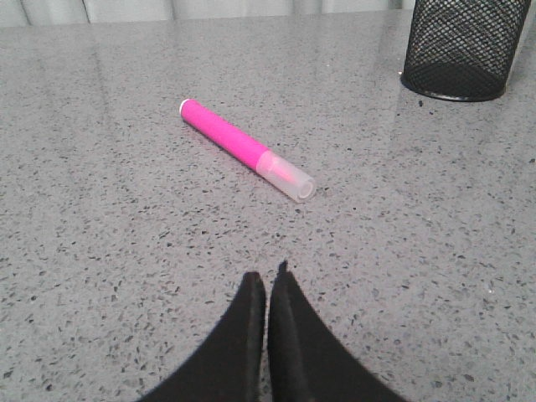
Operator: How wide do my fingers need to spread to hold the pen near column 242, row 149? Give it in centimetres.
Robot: 1.6 cm
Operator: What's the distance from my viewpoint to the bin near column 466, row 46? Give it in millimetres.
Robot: 304 mm
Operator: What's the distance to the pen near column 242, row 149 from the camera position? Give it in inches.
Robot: 9.7 in
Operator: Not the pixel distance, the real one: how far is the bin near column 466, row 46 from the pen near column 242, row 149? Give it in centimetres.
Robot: 18.8 cm
